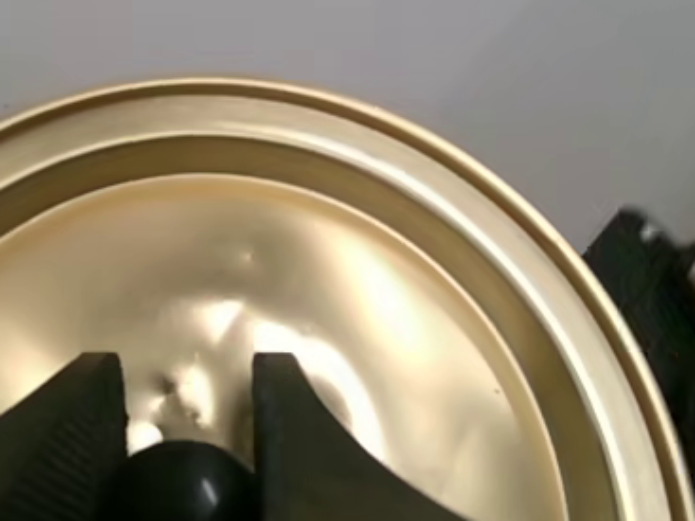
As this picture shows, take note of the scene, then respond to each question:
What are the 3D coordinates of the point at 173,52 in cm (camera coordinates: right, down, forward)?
(-6.5, -7.8, 26.4)

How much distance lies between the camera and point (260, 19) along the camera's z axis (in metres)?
0.280

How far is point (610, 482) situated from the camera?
135 millimetres

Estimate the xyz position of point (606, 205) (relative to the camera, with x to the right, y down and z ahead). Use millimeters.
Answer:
(187, -41, 556)

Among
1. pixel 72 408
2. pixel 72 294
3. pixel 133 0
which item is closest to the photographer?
pixel 72 408

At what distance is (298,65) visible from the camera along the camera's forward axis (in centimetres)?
30.4

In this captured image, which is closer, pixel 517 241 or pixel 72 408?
pixel 72 408

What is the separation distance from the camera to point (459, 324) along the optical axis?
14.9cm

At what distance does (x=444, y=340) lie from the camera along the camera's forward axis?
149mm

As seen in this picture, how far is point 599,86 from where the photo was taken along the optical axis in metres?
0.460

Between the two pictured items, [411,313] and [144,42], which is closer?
[411,313]

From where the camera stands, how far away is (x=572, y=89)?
444 mm

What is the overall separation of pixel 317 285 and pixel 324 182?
0.068 ft

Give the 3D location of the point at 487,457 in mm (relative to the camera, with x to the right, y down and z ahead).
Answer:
(26, 37, 145)

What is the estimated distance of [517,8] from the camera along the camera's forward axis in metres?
0.371

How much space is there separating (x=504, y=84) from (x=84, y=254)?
30.6cm

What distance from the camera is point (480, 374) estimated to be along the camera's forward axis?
148 millimetres

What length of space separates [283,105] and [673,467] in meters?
0.096

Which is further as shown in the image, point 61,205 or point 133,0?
point 133,0

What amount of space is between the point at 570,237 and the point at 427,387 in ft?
1.417

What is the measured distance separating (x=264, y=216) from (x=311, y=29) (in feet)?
0.563

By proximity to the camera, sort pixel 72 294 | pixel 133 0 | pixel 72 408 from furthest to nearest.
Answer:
pixel 133 0 > pixel 72 294 > pixel 72 408

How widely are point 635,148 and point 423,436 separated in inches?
17.58
